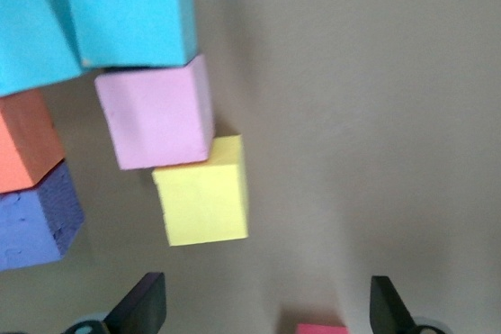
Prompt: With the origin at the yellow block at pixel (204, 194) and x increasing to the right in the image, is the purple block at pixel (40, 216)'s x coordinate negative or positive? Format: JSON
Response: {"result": "negative"}

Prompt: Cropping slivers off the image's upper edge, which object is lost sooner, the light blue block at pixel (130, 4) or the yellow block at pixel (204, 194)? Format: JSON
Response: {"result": "the light blue block"}

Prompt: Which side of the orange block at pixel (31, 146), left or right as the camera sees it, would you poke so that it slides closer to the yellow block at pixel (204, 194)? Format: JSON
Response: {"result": "left"}

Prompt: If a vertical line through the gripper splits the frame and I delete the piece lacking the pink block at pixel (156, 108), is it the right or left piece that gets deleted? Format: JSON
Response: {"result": "right"}

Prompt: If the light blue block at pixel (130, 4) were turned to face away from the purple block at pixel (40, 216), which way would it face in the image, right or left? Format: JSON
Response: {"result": "right"}

